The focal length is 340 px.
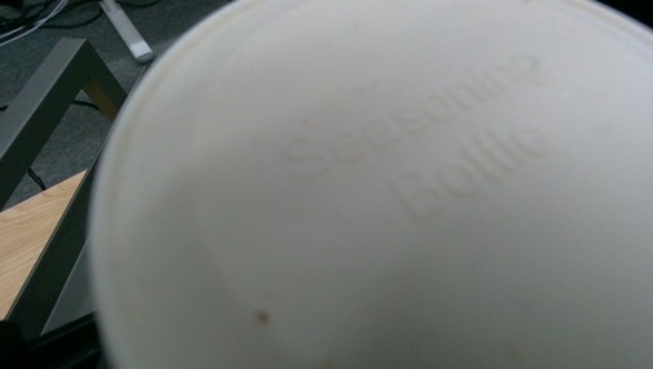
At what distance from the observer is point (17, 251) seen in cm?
42.3

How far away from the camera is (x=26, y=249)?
0.42 metres

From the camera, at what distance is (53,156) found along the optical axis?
4.878 feet

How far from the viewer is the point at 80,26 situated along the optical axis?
73.90 inches

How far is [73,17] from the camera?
1918mm

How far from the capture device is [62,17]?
1.92 m

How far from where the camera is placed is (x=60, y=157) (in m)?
1.48
